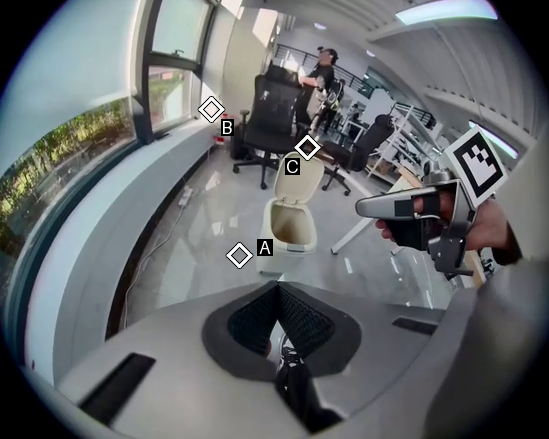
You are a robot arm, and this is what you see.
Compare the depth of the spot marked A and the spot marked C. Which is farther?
My answer is the spot marked C.
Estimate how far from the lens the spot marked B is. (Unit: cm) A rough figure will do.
The spot marked B sits about 121 centimeters away.
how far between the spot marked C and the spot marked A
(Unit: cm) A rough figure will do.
~245 centimeters
